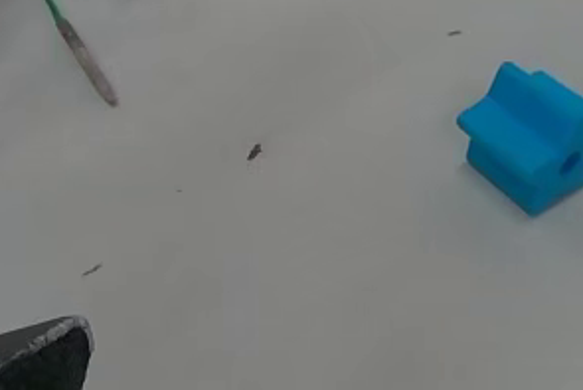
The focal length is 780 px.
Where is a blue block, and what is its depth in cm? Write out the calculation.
Position in the image: (540, 135)
Edge pixels: (494, 182), (571, 92)
Apparent span = sqrt((571 - 494)^2 + (182 - 92)^2) = 118 px
Actual span ≈ 3.1 cm
Distance = focal length * actual span / apparent span = 780 * 3.1 / 118 = 20.5 cm
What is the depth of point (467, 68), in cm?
25.9
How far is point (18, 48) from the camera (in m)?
0.288
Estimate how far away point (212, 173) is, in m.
0.237
